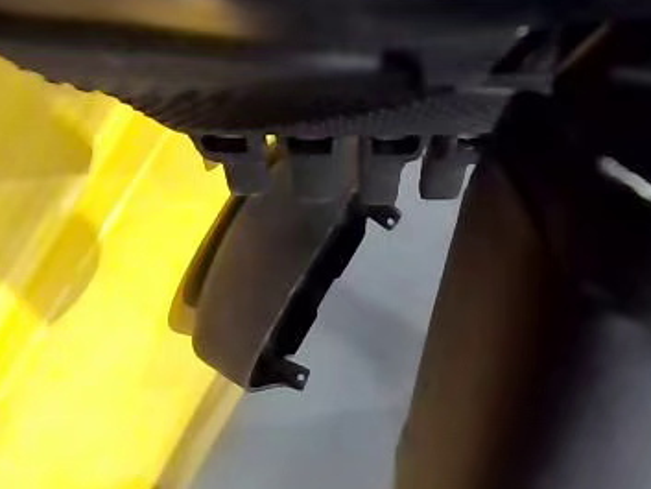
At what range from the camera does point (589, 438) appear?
0.155ft

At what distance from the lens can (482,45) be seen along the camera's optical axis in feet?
0.168

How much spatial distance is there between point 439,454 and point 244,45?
0.157ft

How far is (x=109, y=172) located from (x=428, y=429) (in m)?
0.108

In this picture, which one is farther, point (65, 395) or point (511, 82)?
point (65, 395)

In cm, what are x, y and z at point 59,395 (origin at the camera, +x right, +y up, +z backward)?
(-8.6, -5.0, -17.9)

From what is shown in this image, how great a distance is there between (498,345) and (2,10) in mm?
56

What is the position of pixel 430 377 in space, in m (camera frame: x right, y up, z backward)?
(0.013, -0.016, -0.066)

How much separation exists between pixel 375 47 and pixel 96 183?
0.344 feet

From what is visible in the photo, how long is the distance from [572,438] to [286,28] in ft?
0.144

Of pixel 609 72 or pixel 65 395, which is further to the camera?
pixel 65 395

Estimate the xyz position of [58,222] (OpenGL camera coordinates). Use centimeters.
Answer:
(-6.3, 0.5, -13.2)

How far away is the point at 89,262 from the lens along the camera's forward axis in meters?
0.150

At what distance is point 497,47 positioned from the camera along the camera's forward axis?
52 mm

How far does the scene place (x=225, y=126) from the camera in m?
0.079

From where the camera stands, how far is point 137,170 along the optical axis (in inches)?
5.89

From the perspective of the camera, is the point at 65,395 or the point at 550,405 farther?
the point at 65,395

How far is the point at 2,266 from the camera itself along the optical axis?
0.420 ft

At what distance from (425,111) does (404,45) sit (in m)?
0.018

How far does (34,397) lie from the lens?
0.160 meters

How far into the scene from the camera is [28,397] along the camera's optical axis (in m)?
0.155
